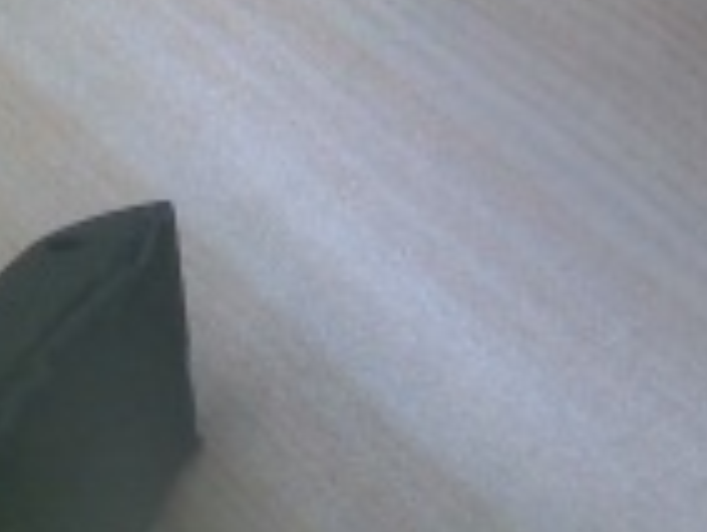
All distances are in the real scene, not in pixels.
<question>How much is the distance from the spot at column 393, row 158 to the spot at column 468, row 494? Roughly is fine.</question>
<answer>4 centimetres.</answer>
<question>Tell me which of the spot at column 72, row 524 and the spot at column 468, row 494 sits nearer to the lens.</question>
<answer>The spot at column 72, row 524.</answer>
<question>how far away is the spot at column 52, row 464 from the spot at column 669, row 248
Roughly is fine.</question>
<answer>6 centimetres.</answer>
